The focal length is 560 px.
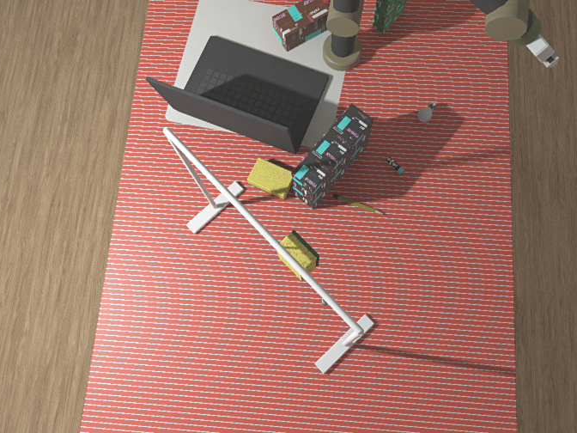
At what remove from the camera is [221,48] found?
146.5 centimetres

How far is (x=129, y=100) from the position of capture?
237.8cm

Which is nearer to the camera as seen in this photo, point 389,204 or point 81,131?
point 389,204

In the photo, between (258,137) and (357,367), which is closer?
(357,367)

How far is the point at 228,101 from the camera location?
1424mm

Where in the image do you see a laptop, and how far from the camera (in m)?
[250, 93], 1.427 m

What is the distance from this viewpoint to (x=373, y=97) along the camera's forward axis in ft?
4.67

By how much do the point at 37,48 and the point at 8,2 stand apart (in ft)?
0.95

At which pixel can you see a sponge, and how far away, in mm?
(300,253), 876 mm

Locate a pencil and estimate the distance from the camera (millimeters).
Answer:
[356, 204], 1343 millimeters

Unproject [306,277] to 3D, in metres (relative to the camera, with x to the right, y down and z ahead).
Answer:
(0.026, 0.090, 0.839)

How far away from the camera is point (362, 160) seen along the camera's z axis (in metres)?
1.38

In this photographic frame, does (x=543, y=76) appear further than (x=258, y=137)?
Yes

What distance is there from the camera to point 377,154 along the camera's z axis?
1383mm

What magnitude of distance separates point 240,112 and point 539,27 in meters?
0.63

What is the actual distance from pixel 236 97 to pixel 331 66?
254 mm

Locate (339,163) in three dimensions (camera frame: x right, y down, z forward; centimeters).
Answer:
(11.4, -11.8, 125.0)

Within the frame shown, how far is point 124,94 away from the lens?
2.39m

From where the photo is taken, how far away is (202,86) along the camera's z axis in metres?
1.44

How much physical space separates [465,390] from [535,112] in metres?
1.45
